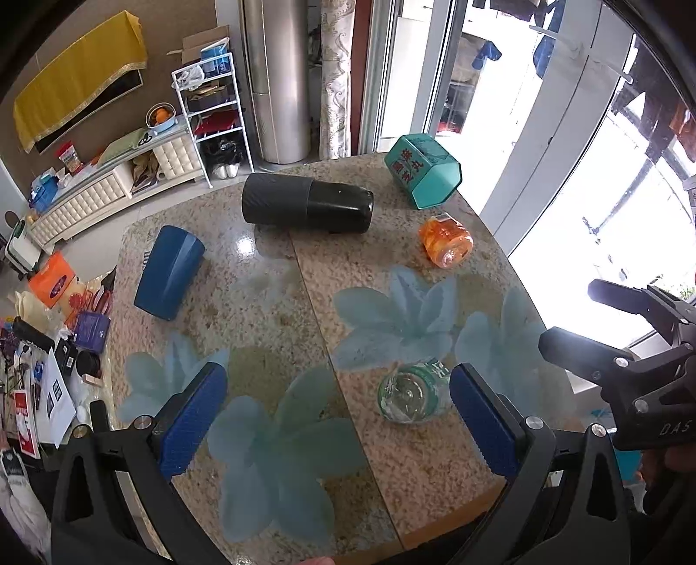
Input: Work out whether point column 146, row 428 or point column 438, row 103 is the more distant one. Use a full sentence.
Output: Comparing point column 438, row 103 and point column 146, row 428, the more distant object is point column 438, row 103.
Input: I need to know which is nearer the camera, point column 164, row 119 or point column 223, row 303. Use a full sentence.
Output: Looking at point column 164, row 119 and point column 223, row 303, what sits nearer the lens is point column 223, row 303.
Input: I want to know how far point column 496, row 344 is from the camera. Use a full sentence.
Output: In this image, the depth of point column 496, row 344 is roughly 320 millimetres.
Input: Next: depth of point column 537, row 196 minus depth of point column 229, row 380. Use a full sentence.
Output: Relative to the camera, point column 537, row 196 is deeper than point column 229, row 380 by 264 millimetres.
Input: How far does point column 164, row 119 sit from point column 146, row 428? Use a full sentence.
Output: The actual distance between point column 146, row 428 and point column 164, row 119 is close to 1835 millimetres.
